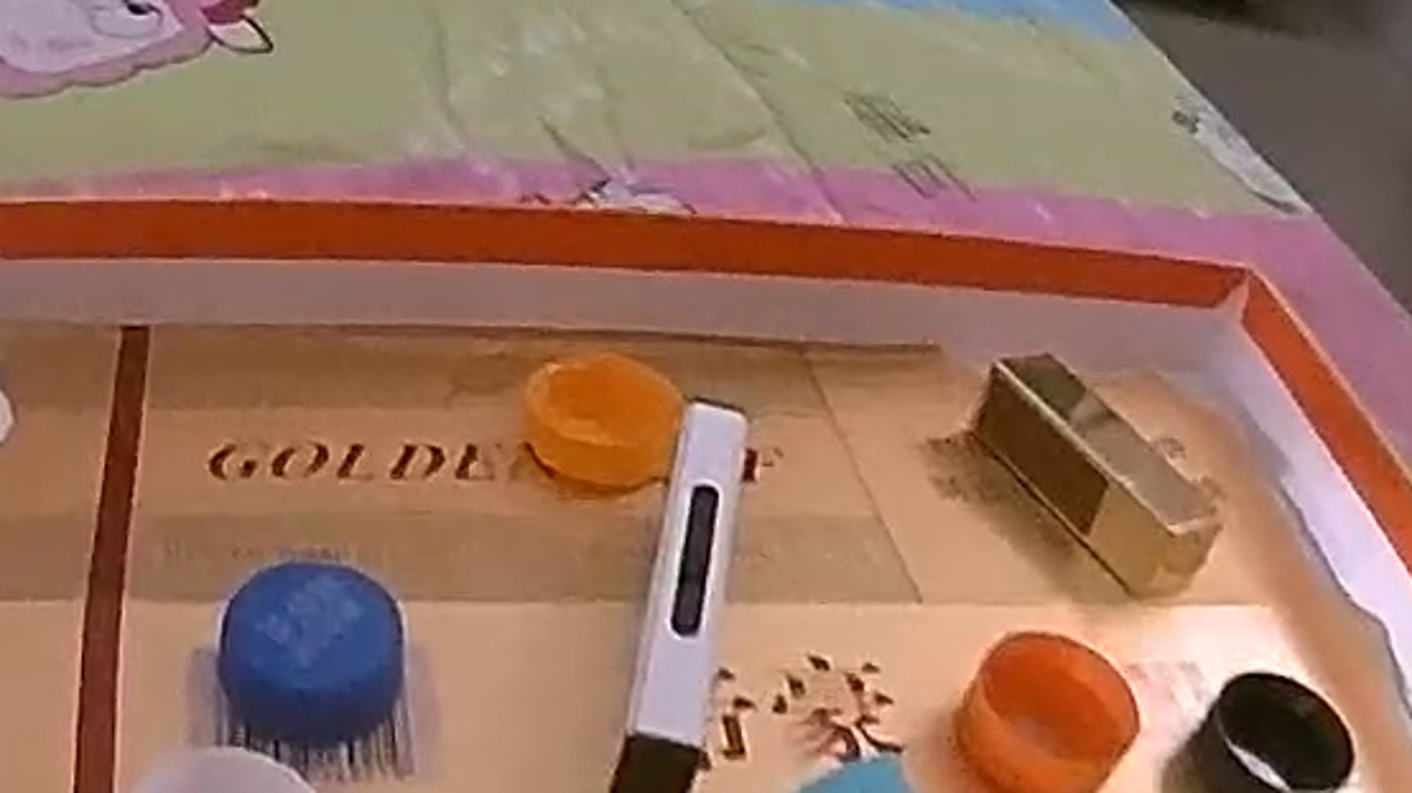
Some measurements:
If a laser pointer held at the black cap at (1262,748) put its dot on the white stick at (679,620), in which direction across the image was it shining, left or right? -> left
Pushed sideways the short way to the frame's border, which border does the black cap at (1262,748) hit, right or left? -> right
After a horizontal flip (left swapped with right), which half of the image would the part of the gold box at (1089,472) be in, right or left? -> left
Which appears later when sweeping across the photo from right to left, the blue cap at (314,638) or the small orange cap at (597,421)? -> the blue cap
